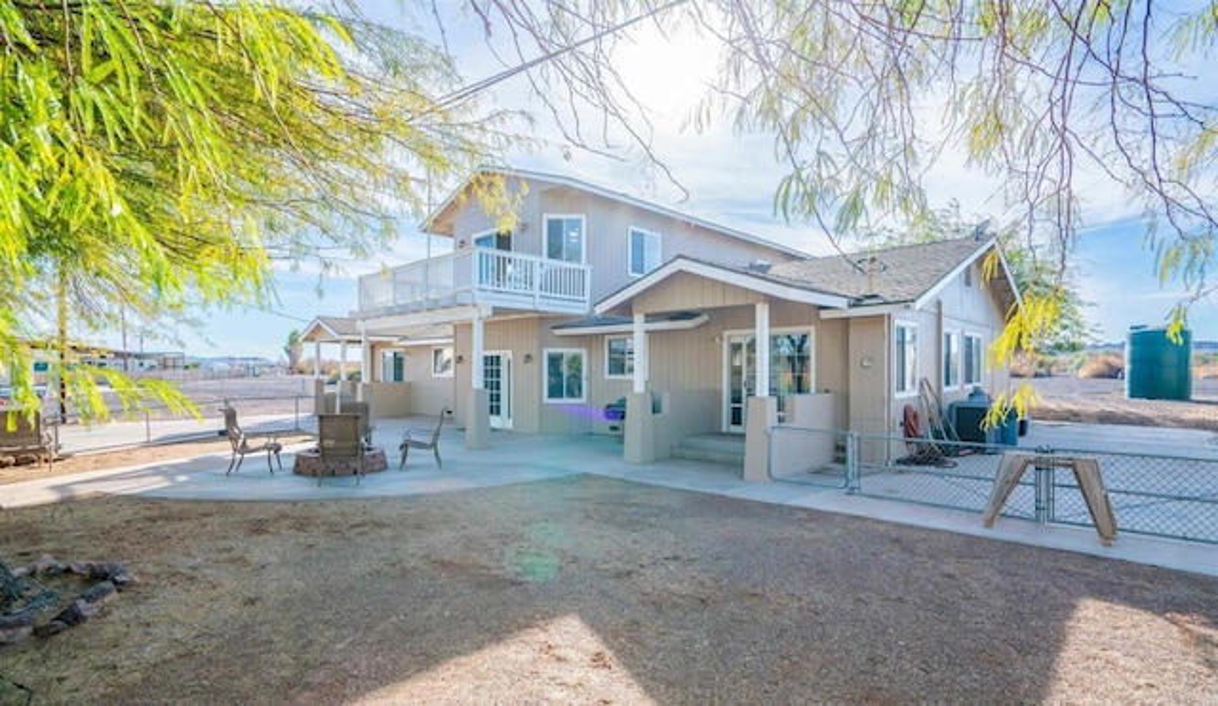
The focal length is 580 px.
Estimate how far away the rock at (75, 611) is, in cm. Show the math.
Edges: (61, 626), (94, 602)
Actual size ≈ 27.3 cm
Size in the image = √((94 - 61)² + (626 - 602)²) = 41 px
Distance = focal length · actual size / size in the image = 580 · 27.3 / 41 = 386.2 cm
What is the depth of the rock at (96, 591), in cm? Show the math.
Edges: (83, 599), (114, 584)
Actual size ≈ 25.1 cm
Size in the image = √((114 - 83)² + (599 - 584)²) = 34 px
Distance = focal length · actual size / size in the image = 580 · 25.1 / 34 = 428.2 cm
